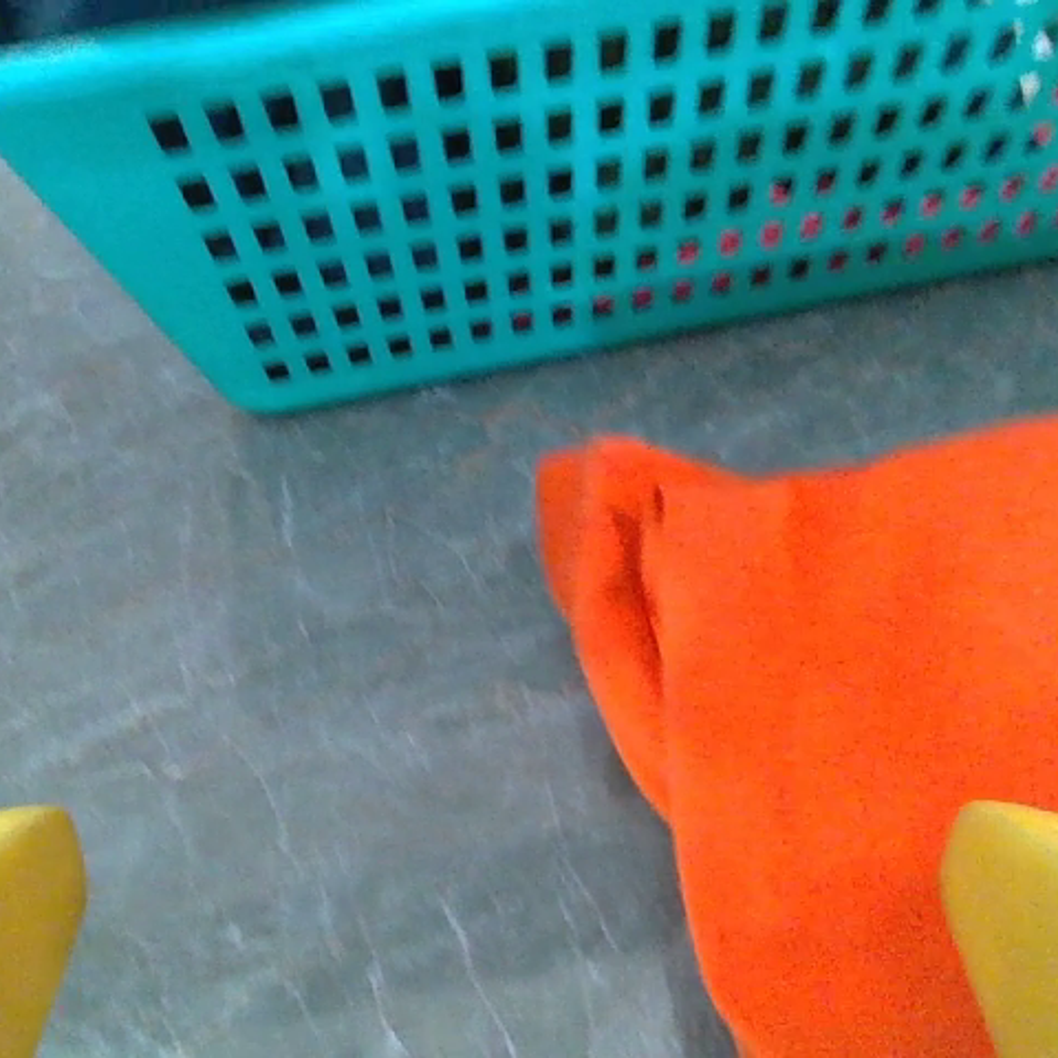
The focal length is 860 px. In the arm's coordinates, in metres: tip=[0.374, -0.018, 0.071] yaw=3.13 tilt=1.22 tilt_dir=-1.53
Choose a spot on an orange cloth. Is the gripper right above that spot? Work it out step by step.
Orange cloth: at (832, 660)
Going straight down, the gripper lands at: (558, 994)
Gap right in the picture ≈ 0.050 m
Gap up in the picture ≈ 0.046 m
Picture right, in the arm's axes = (cos(yaw), sin(yaw)) = (cos(3.13), sin(3.13)) = (-1.000, 0.012)
Picture up, in the arm's axes = (-sin(yaw), cos(yaw)) = (-0.012, -1.000)
Move = gap right × picture right + gap up × picture up = 0.050 × (-1.000, 0.012) + 0.046 × (-0.012, -1.000) = (-0.051, -0.045) m
Target = tip + move = (0.374, -0.018) + (-0.051, -0.045) = (0.323, -0.063) m
Distance to move = √((-0.051)² + (-0.045)²) = 0.068 m
Lined up (within 0.02 m)? 0.068 ≥ 0.02, so no
